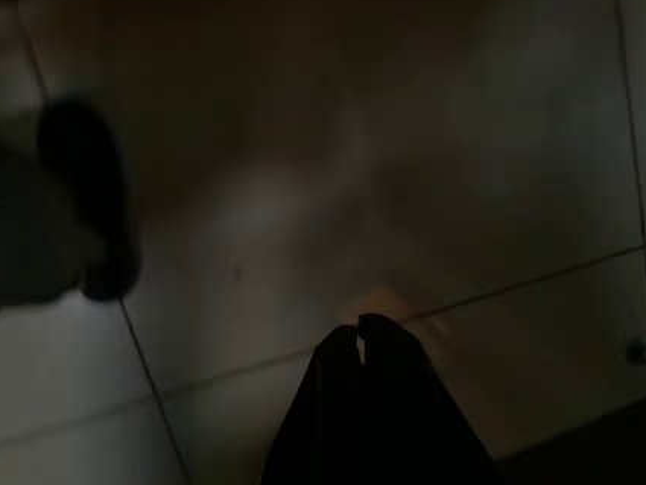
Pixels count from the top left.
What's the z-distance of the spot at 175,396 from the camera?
61.4 centimetres

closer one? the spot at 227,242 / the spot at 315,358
the spot at 315,358

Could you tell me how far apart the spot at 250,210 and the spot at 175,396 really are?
20.3 centimetres

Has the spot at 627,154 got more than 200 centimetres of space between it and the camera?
nope

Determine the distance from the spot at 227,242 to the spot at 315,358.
51.0 centimetres

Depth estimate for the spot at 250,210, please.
59.9 centimetres

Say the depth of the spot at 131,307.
58.8 centimetres

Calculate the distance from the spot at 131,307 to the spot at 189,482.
19.7 centimetres

